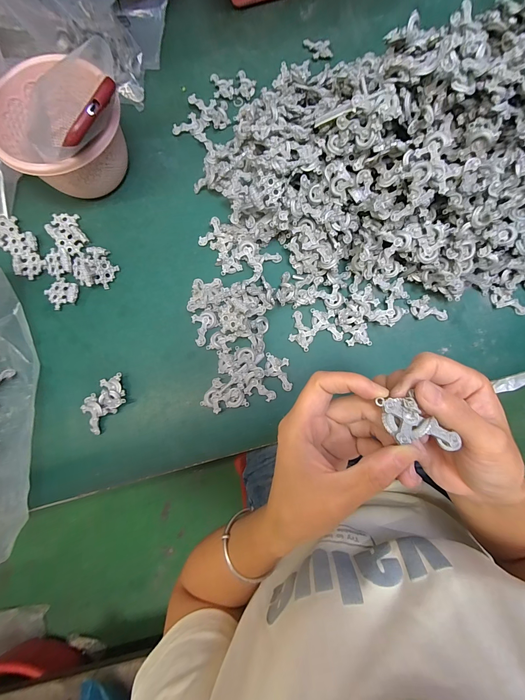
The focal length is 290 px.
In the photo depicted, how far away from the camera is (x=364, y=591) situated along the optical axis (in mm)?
216

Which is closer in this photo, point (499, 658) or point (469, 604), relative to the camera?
point (499, 658)

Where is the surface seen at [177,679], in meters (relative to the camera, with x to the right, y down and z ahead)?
(-0.065, 0.253, 0.219)

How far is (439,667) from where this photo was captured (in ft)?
0.566

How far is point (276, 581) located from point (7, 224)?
54.6cm

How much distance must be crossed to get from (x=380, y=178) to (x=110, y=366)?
1.303 ft

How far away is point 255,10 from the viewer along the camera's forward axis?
448 millimetres

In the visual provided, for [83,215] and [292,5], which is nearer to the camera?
[83,215]

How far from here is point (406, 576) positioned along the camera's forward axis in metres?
0.222

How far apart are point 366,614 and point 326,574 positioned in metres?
0.037

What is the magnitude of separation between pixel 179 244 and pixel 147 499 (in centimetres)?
95.7

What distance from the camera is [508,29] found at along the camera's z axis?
0.837 feet

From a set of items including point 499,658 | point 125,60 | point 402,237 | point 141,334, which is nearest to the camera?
point 499,658

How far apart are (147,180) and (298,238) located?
23.6cm

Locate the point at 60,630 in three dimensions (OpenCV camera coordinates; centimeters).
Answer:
(-68.6, 95.3, 96.6)

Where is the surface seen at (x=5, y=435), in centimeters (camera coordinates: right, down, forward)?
(-31.7, 10.6, 35.2)

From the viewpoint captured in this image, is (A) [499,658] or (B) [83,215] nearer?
(A) [499,658]

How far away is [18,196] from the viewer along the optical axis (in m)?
0.402

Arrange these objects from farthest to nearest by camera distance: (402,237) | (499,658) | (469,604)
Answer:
(402,237)
(469,604)
(499,658)

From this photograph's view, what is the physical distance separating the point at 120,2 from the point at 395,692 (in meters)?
0.848

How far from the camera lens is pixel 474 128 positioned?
272 millimetres

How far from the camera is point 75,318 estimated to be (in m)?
0.374

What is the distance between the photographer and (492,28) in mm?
262
